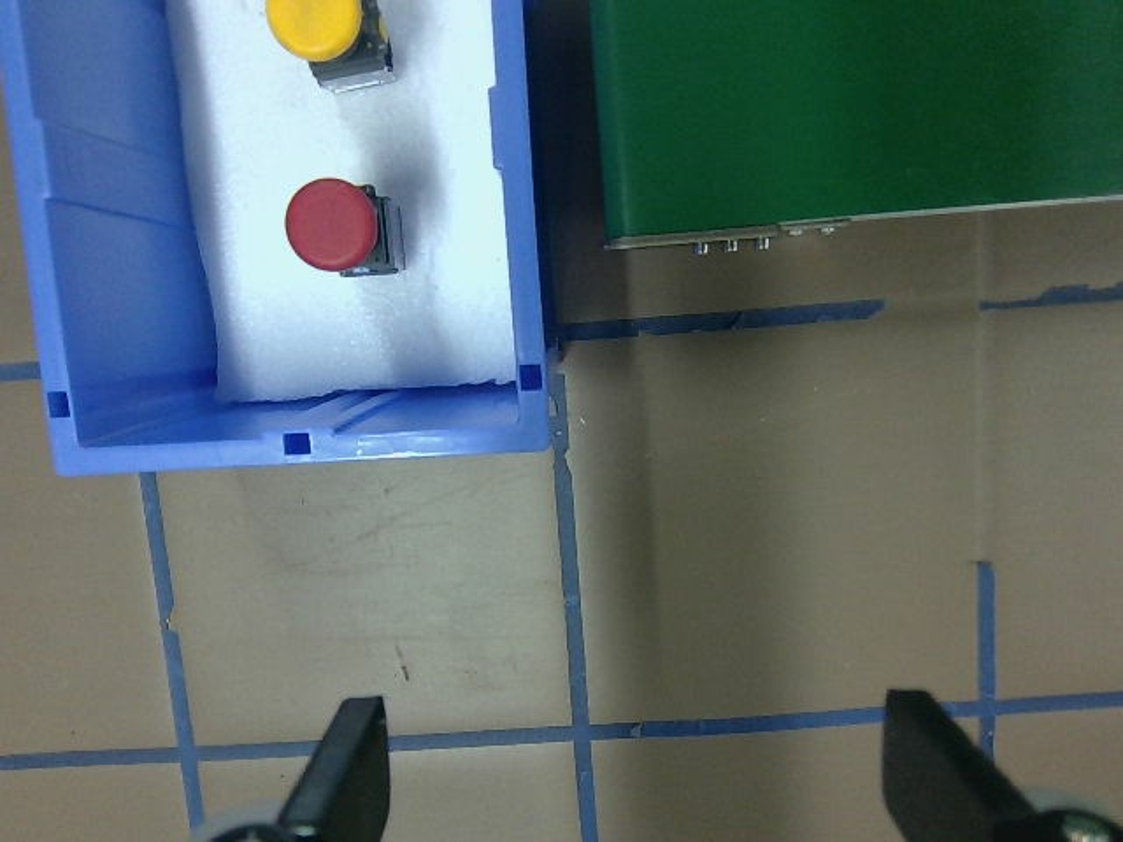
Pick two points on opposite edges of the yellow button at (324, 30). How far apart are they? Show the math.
Real size ≈ 3.5 cm
Opposite edges: (272, 30), (358, 30)
Apparent size = 358 - 272 = 86 px
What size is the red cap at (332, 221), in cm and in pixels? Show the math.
Real size ≈ 3.8 cm
Opposite edges: (332, 179), (332, 271)
Apparent size = 271 - 179 = 92 px
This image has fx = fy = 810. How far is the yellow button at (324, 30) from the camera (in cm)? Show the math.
Depth = focal length × real size / apparent size = 810 × 3.5 / 86 = 33.0 cm
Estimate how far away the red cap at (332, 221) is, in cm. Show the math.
Depth = focal length × real size / apparent size = 810 × 3.8 / 92 = 33.5 cm
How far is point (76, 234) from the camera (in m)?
0.321
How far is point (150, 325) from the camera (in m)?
0.362
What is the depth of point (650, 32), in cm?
35.2
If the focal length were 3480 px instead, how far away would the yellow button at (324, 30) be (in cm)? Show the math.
Depth = focal length × real size / apparent size = 3480 × 3.5 / 86 = 141.6 cm
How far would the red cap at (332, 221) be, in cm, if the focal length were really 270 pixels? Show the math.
Depth = focal length × real size / apparent size = 270 × 3.8 / 92 = 11.2 cm
